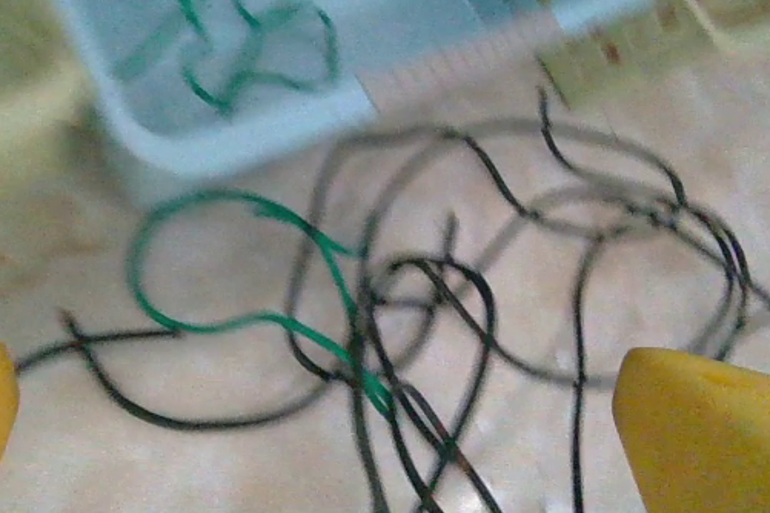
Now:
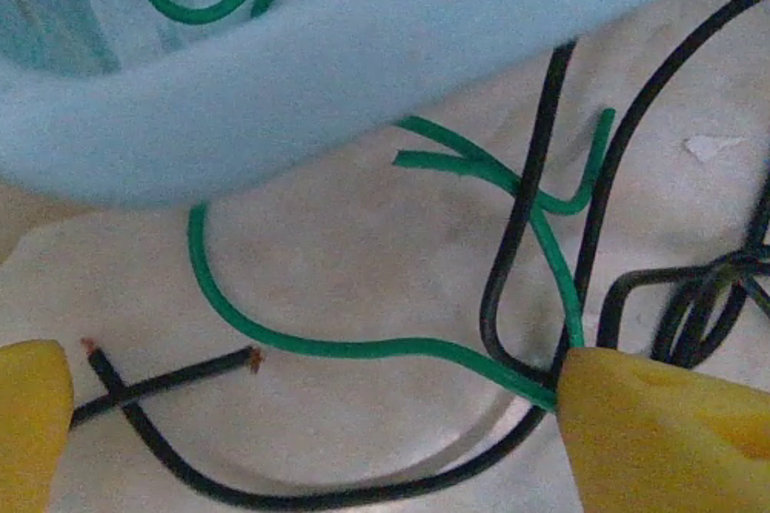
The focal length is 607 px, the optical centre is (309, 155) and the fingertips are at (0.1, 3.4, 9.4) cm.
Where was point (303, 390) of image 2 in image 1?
[186, 353]
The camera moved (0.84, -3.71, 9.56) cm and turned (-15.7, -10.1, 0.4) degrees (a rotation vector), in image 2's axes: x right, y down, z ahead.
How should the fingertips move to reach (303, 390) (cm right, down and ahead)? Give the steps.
Match in image 1: (186, 353)
Lens distortion: small
With the camera's turn undone = (186, 353) rotated by (15.7, 10.1, -0.4) degrees = (299, 178)
Disparity in y = 178 - 390 = -212 px
Pixels from centre = 178 - 155 = 23 px
Depth = (focal length * move down - pixels from centre * move ahead) / disparity = (607 * (-3.71) - 23 * 9.56) / (-212) = (-2251.97 - 219.88) / (-212) = -2471.85 / (-212) = 11.7 cm
Right of the camera = (x - centre x) * depth / focal length = (303 - 309) * 11.7 / 607 = -0.1 cm
Down from the camera = (y - centre y) * depth / focal length = (390 - 155) * 11.7 / 607 = 4.5 cm
From the fingertips = (right, down, depth) - fingertips = (-0.1, 4.5, 11.7) - (0.1, 3.4, 9.4) = (-0.2, 1.1, 2.3) cm
Between the fingers? no
